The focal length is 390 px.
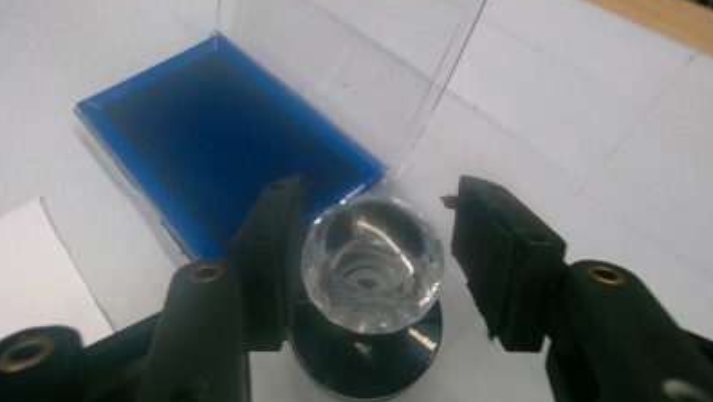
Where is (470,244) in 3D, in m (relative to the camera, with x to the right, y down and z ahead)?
(0.026, 0.010, 0.092)

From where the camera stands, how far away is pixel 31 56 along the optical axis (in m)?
0.229

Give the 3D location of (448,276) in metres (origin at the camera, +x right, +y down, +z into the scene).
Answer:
(0.038, 0.031, 0.164)

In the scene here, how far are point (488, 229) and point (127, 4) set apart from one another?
290mm

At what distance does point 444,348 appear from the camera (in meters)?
0.149

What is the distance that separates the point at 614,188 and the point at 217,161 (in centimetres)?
18.9

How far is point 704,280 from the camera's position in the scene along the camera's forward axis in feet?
0.550

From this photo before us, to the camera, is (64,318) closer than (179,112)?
Yes

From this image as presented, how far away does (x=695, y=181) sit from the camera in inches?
7.70

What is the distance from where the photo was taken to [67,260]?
0.532ft

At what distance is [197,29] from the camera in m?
0.247

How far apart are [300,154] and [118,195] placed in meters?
0.088

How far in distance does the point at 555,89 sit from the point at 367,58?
0.111 meters

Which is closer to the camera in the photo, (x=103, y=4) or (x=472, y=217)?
(x=472, y=217)

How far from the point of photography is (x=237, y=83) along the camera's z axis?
201mm

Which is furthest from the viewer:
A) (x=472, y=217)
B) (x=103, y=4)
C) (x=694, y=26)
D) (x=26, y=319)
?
(x=694, y=26)

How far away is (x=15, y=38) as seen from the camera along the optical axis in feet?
0.776
